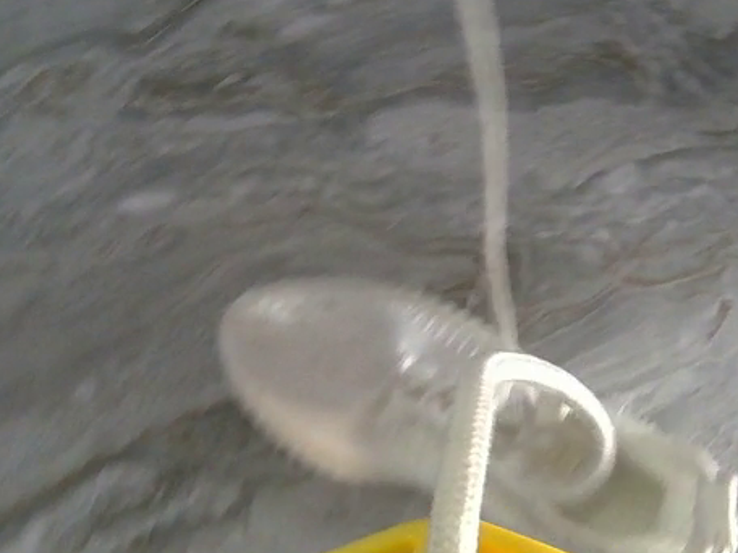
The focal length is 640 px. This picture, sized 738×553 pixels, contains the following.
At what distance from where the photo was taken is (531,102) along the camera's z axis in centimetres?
37.4

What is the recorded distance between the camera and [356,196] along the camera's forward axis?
366mm

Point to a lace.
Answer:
[471,445]

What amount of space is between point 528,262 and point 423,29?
0.585ft

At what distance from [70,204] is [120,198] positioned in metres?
0.03

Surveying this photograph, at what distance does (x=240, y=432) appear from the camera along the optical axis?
0.32 metres

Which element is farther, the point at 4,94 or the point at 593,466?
the point at 4,94

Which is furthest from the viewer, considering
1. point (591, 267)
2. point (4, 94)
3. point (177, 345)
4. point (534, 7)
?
point (4, 94)

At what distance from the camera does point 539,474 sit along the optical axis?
0.23 meters

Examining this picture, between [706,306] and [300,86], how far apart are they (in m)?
0.27

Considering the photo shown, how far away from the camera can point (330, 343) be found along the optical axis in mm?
301

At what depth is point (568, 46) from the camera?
388mm

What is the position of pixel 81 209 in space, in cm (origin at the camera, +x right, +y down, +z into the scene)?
(-16.8, -3.9, 39.4)

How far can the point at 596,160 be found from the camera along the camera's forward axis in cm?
34.9

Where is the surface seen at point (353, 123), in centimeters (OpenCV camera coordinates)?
(-0.8, -9.1, 38.9)

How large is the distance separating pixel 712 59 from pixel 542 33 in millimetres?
103

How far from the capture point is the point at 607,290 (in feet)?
1.03

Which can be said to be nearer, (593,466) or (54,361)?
(593,466)
